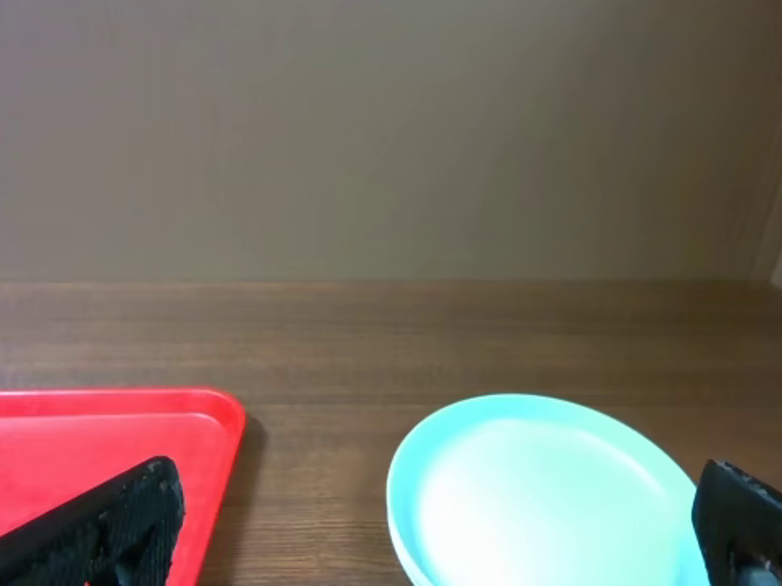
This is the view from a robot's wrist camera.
### Report the distance the tray at (81, 425) lies ahead of the fingertips along the gripper's heading.
A) 228 millimeters B) 906 millimeters C) 1807 millimeters D) 454 millimeters
A) 228 millimeters

### Does the plates at (549, 478) sit on the left-hand side of the gripper in this picture?
A) No B) Yes
A) No

### Robot, how far forward along the approach axis is the plates at (549, 478) from your fingertips?
A) 190 millimeters B) 86 millimeters
A) 190 millimeters

